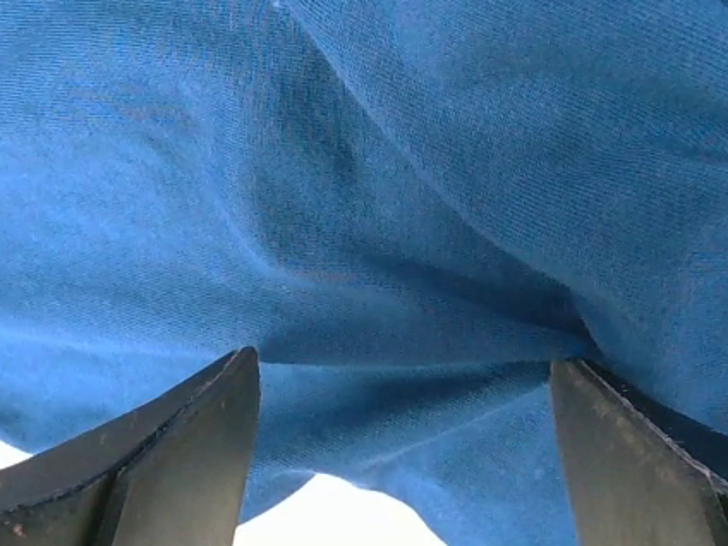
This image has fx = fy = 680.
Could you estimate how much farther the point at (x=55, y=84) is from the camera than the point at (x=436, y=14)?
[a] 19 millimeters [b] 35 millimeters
b
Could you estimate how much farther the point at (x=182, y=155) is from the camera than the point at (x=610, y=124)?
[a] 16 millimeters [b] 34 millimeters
b
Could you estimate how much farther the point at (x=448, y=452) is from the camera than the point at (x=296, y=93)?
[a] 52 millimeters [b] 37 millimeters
b
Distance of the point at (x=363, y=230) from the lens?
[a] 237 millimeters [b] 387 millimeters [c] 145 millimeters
c
